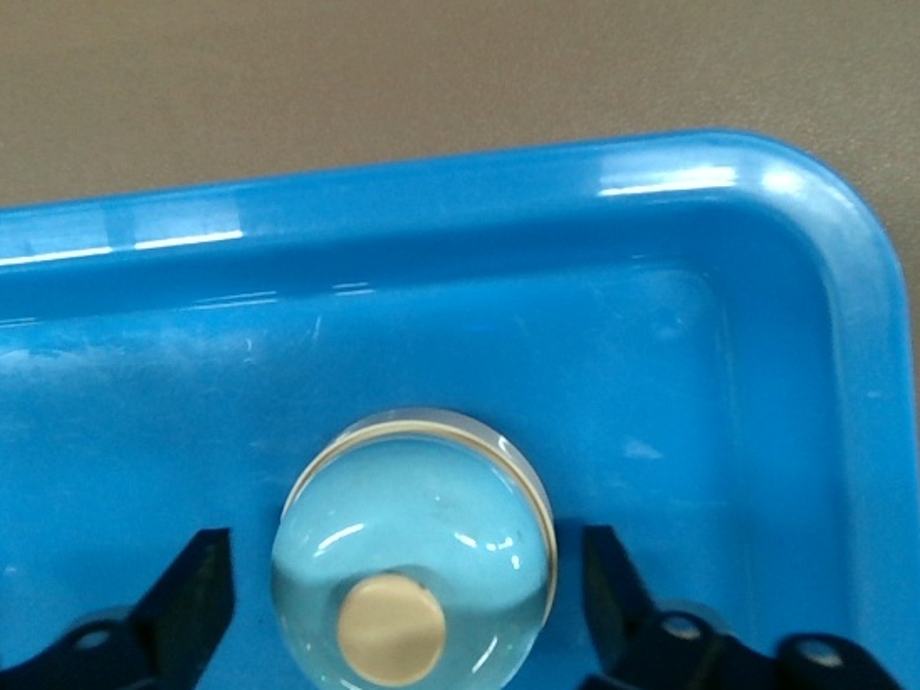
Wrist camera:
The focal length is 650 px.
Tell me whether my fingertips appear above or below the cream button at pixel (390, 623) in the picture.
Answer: Above.
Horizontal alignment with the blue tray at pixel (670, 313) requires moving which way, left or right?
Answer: Right.
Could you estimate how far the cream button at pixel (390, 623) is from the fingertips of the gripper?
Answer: ~0.049 metres.
